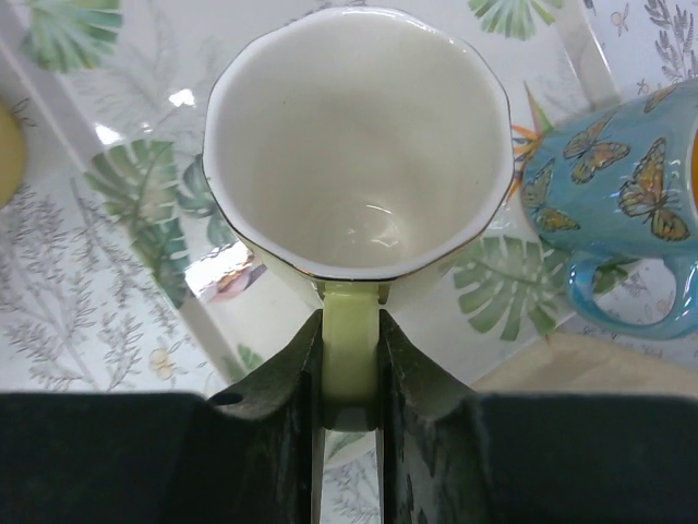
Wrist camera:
**For the log: distance between point (453,336) and point (612,48)?
A) 22.5 cm B) 33.0 cm**
A)

**Point (612,48) — depth?
A) 13.3 cm B) 6.1 cm C) 28.9 cm**
C)

**how far is point (142,361) from point (35,234) in real life
A) 27.0 cm B) 9.2 cm C) 5.4 cm D) 15.8 cm**
B)

**Looking at this photo, would you say point (353,140) is nearer to the camera than point (446,329)?
A) Yes B) No**
A)

**Tell me how far it is between point (353,140) and point (79,169).
A) 10.1 cm B) 17.1 cm**
B)

**Please verify whether the lens is less than 50 cm from point (35,234).
A) No B) Yes**
B)

**Given point (453,336) and point (79,169), return the one farther from the camera.
A) point (453,336) B) point (79,169)**
A)

**Judge whether point (142,361) lies more than 50 cm away from the camera.
A) No B) Yes**
A)

